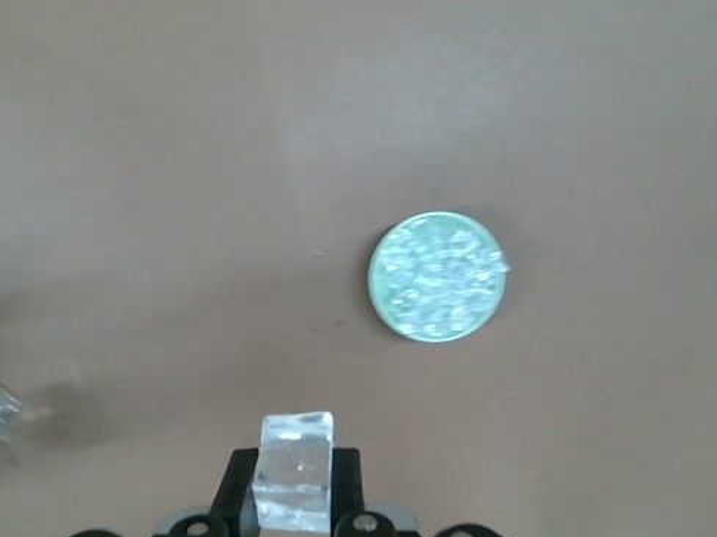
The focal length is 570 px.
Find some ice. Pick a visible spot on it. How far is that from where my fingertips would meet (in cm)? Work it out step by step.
Where the fingertips would meet: at (294, 480), depth ≈ 16.4 cm
Ice: at (294, 462), depth ≈ 14.8 cm
Forward = object depth - fingertip depth = 14.8 - 16.4 = -1.6 cm
Right of the fingertips ≈ 0.1 cm
Down from the fingertips ≈ -1.0 cm
Distance = √(forward² + right² + down²) = √((-1.6)² + 0.1² + (-1.0)²) = 1.9 cm
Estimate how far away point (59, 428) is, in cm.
66.0
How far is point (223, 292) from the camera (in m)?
0.64
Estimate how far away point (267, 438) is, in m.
0.16
